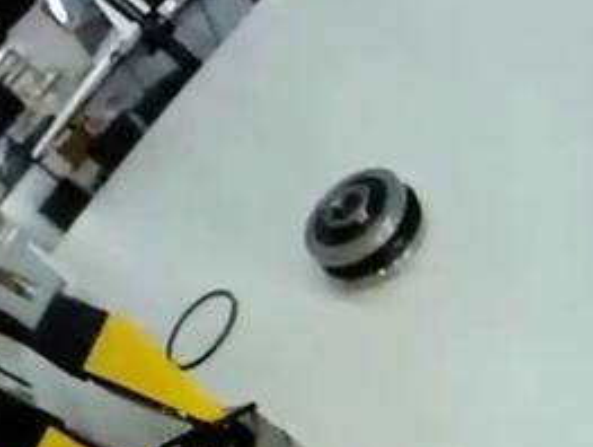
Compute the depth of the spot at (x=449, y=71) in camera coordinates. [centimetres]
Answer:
22.3 centimetres
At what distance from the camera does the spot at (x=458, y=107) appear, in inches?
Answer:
7.9 inches
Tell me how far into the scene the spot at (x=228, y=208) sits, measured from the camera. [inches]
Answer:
11.2 inches
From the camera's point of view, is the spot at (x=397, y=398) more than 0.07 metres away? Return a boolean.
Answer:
true
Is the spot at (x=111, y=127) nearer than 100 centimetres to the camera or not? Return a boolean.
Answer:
false
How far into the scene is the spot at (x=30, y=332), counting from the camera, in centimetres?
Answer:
12.9 centimetres
